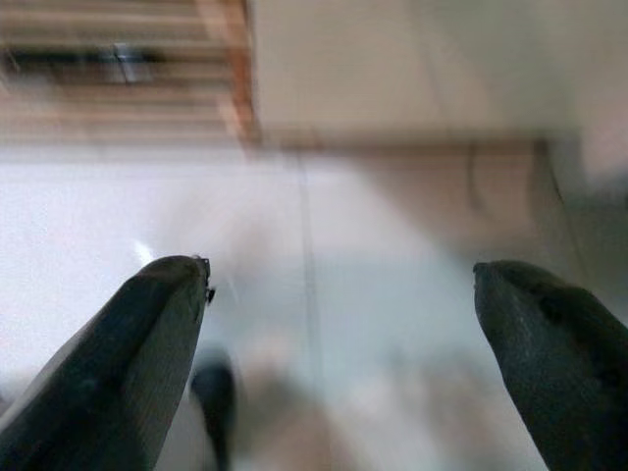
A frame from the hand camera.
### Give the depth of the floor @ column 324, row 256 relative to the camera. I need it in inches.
27.5 inches.

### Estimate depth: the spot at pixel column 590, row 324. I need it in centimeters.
6.6 centimeters.

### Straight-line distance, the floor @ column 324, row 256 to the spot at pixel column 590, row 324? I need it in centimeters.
63.2 centimeters.

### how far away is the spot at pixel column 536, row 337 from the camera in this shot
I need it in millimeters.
73 millimeters.

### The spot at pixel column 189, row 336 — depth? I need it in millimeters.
87 millimeters.

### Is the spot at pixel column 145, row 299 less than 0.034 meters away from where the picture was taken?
No.

